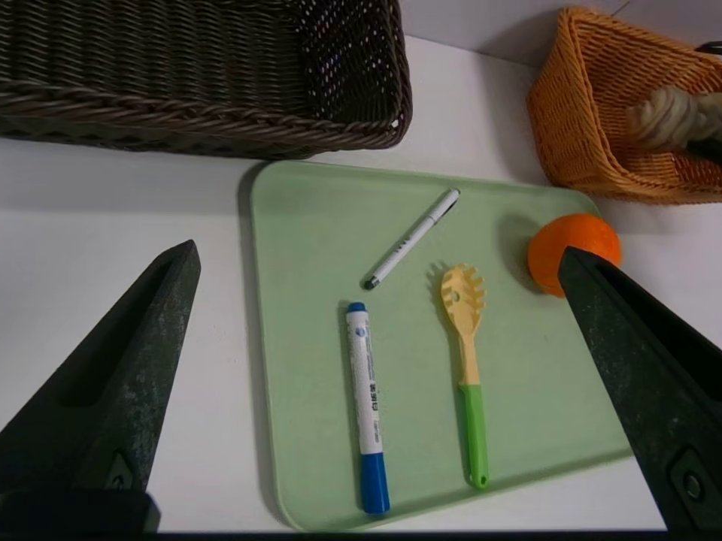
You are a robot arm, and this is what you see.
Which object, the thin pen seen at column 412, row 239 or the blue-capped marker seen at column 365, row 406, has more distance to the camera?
thin pen
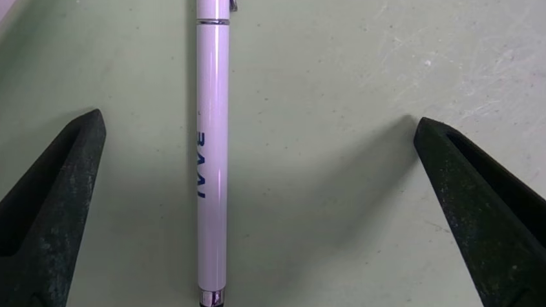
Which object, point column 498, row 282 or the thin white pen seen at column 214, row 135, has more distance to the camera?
thin white pen seen at column 214, row 135
